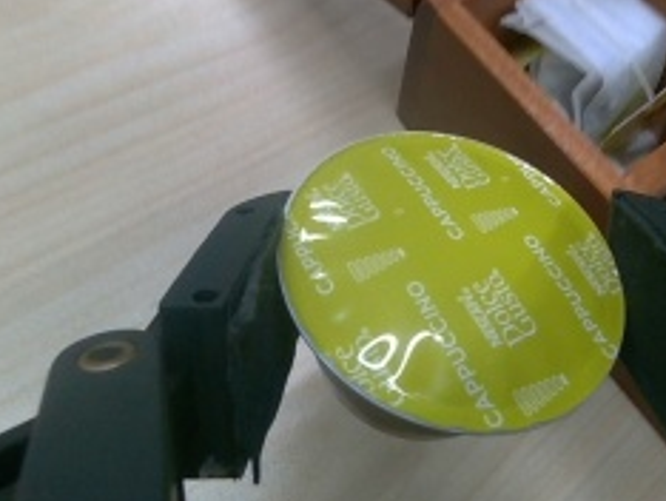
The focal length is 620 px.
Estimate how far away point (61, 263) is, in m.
0.158
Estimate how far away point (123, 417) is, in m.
0.058
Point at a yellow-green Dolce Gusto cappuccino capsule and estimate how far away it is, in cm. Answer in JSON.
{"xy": [448, 274], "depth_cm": 8.9}
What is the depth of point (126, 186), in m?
0.170
